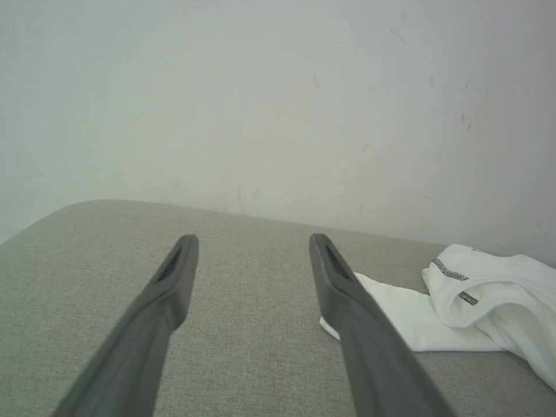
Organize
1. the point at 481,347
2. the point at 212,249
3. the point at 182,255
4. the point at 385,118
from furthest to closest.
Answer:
the point at 385,118
the point at 212,249
the point at 481,347
the point at 182,255

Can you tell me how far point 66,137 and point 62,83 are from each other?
109 mm

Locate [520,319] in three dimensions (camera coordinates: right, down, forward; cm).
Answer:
(22.1, 10.2, 26.2)

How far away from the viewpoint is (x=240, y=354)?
23.3cm

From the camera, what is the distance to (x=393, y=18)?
458 millimetres

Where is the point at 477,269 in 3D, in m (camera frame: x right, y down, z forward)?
(0.211, 0.065, 0.308)

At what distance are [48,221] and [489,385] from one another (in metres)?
0.55

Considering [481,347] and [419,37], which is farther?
[419,37]

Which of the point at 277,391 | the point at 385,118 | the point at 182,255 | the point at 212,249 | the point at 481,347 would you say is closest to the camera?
the point at 182,255

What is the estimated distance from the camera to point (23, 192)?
62.9 centimetres

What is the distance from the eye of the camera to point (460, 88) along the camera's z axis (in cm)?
50.5

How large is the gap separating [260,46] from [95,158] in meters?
0.41

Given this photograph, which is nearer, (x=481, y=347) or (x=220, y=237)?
(x=481, y=347)

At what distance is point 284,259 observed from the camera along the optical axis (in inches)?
14.16

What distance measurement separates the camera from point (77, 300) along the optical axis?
25.9 cm

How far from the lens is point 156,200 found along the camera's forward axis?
0.63 metres

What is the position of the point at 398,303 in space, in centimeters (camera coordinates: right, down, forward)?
(12.7, 10.1, 30.9)

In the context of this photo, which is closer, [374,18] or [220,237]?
[220,237]

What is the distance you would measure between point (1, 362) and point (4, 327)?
35 mm

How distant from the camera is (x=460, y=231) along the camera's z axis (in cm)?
64.1

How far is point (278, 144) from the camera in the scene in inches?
22.16

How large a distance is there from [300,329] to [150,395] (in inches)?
8.50

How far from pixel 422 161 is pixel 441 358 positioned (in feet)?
1.35
